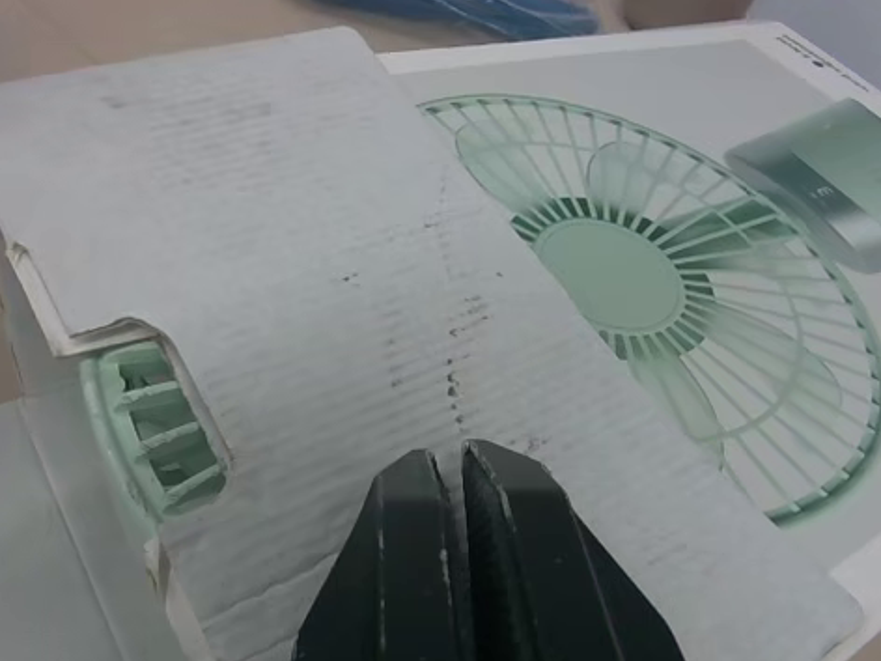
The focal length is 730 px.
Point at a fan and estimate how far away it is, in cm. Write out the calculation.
Location: (697, 281)
Edges: (536, 99), (864, 467)
Size in pixels = √((864 - 536)² + (467 - 99)²) = 493 px
Physical size ≈ 10.5 cm
Distance = focal length · physical size / size in pixels = 730 · 10.5 / 493 = 15.5 cm
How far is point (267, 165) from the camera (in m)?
0.13
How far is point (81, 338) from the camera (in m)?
0.10
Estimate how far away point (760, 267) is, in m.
0.15
